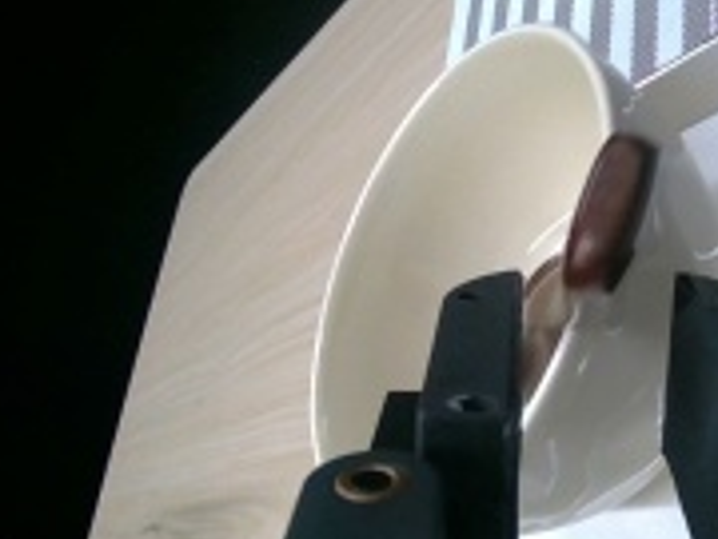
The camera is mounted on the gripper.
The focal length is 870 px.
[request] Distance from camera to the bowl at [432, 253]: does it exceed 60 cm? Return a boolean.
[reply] False
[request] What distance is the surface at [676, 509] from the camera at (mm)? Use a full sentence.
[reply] The range from the camera to the surface at [676, 509] is 197 mm.
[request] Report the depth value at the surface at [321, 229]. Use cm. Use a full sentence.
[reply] The z-distance from the camera to the surface at [321, 229] is 49.2 cm.
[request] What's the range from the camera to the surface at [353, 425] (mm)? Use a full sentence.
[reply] From the viewpoint of this photo, the surface at [353, 425] is 235 mm away.
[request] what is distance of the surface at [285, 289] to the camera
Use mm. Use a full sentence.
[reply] The surface at [285, 289] has a depth from the camera of 513 mm.
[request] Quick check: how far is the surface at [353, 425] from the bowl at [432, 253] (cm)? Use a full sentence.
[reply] In the real scene, the surface at [353, 425] and the bowl at [432, 253] are separated by 5.5 cm, point to point.
